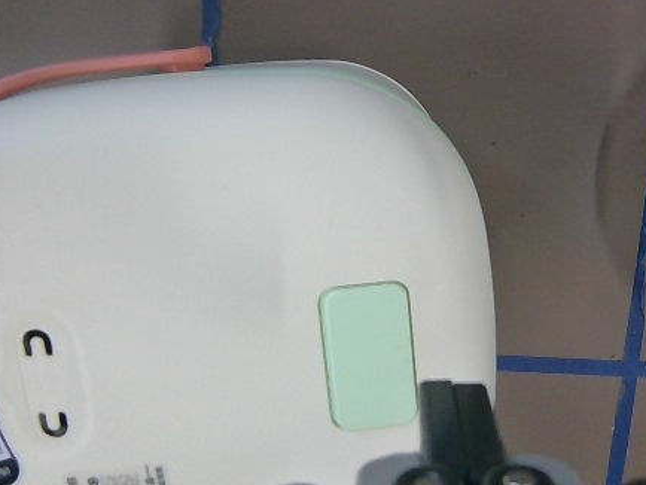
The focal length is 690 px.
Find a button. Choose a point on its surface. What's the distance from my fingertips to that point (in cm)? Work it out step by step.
Where the fingertips would meet: pixel (451, 426), depth ~ 16.0 cm
Button: pixel (368, 354), depth ~ 19.8 cm
Forward = object depth - fingertip depth = 19.8 - 16.0 = 3.8 cm
Right of the fingertips ~ -2.1 cm
Down from the fingertips ~ -0.7 cm
Distance = sqrt(forward**2 + right**2 + down**2) = sqrt(3.8**2 + (-2.1)**2 + (-0.7)**2) = 4.4 cm
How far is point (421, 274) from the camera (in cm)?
19.6
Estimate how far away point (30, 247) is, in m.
0.190
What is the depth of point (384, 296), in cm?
19.6
